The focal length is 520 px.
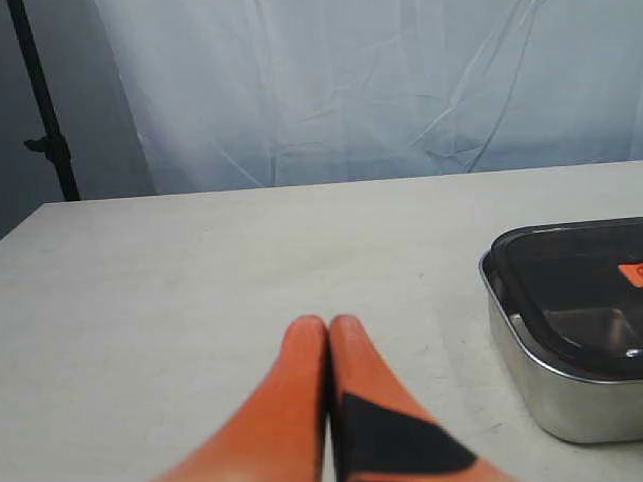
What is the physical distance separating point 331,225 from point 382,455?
52.4 cm

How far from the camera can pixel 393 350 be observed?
402 mm

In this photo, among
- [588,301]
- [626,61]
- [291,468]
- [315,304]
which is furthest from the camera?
[626,61]

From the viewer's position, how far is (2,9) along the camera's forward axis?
2.272 feet

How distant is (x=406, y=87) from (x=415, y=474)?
67.5 cm

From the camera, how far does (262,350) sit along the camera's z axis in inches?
16.35

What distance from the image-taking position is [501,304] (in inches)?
12.93

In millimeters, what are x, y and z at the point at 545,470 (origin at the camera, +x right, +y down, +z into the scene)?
(128, 131, 306)

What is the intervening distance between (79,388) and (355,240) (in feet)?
0.952

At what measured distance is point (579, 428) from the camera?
310mm

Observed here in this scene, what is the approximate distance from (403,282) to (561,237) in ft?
0.467

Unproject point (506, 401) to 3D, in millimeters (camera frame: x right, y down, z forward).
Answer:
(122, 106, 352)

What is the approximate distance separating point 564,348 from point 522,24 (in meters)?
0.491

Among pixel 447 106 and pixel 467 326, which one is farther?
pixel 447 106

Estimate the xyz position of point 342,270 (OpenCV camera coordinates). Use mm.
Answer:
(20, 29, 506)

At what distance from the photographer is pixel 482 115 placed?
69.9 cm

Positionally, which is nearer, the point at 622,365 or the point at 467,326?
the point at 622,365

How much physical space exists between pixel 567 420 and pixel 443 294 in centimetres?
16.3

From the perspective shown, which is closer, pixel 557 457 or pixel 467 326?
pixel 557 457

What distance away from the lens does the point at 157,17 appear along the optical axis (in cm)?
66.9

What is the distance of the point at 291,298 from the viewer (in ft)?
1.553

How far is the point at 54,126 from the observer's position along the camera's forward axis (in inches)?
28.00

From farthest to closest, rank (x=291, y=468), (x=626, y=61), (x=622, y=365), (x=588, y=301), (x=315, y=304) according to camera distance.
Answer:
(x=626, y=61) → (x=315, y=304) → (x=588, y=301) → (x=622, y=365) → (x=291, y=468)
